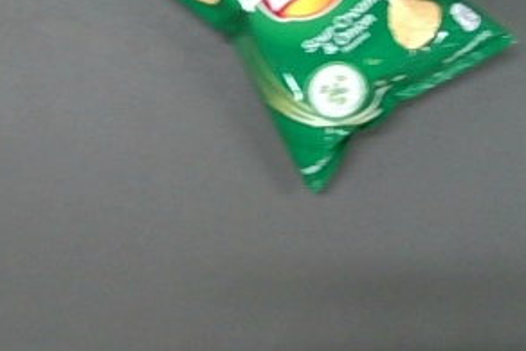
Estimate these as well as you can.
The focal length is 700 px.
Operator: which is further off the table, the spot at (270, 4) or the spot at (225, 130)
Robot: The spot at (270, 4)
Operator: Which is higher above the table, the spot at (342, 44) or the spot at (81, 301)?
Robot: The spot at (342, 44)
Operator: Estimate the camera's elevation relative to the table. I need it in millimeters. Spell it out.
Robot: Five hundred sixteen millimetres
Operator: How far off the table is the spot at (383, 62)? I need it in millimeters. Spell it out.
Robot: Fifty-six millimetres
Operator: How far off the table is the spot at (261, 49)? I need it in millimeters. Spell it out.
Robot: Fifty-three millimetres
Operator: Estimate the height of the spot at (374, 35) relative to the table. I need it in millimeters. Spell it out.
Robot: Sixty-three millimetres
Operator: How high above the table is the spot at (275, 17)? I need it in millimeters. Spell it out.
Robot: Sixty-six millimetres
